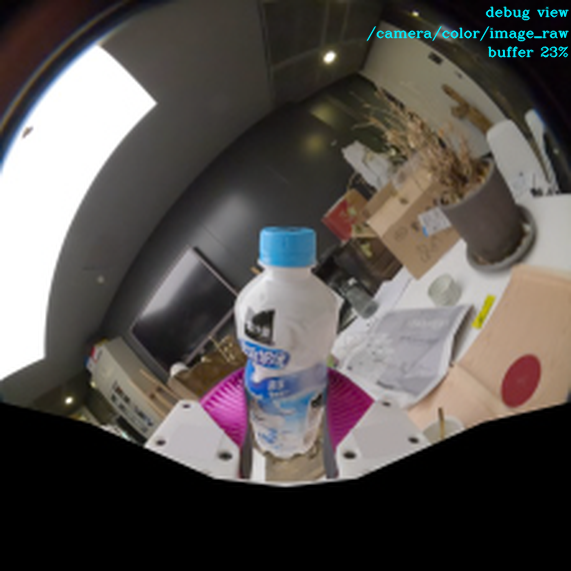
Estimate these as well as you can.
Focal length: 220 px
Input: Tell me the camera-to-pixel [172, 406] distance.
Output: From the viewpoint of this photo, pixel [172, 406] is 224 cm away.
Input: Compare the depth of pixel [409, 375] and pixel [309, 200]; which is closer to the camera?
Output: When pixel [409, 375] and pixel [309, 200] are compared by distance to the camera, the closer is pixel [409, 375].
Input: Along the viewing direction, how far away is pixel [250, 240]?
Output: From where the picture was taken, pixel [250, 240] is about 240 cm away.
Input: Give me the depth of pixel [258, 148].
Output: Measured from the camera, pixel [258, 148] is 231 cm away.
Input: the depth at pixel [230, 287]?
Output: The distance between the lens and pixel [230, 287] is 238 cm.
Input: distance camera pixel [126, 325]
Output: Pixel [126, 325] lies at roughly 251 cm from the camera.
